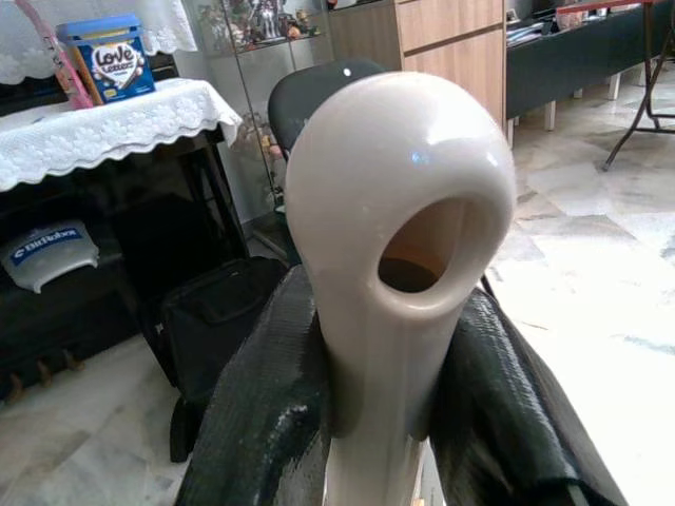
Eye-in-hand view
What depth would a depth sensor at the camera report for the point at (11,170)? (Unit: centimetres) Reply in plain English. 87.5 centimeters or so.
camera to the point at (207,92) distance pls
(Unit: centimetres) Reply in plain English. Approximately 103.6 centimeters.
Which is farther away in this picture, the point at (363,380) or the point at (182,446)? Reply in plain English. Farther: the point at (182,446)
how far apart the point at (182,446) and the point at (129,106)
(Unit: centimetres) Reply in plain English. The distance is about 77.5 centimeters.
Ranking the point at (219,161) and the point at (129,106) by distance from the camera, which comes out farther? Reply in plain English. It would be the point at (219,161).
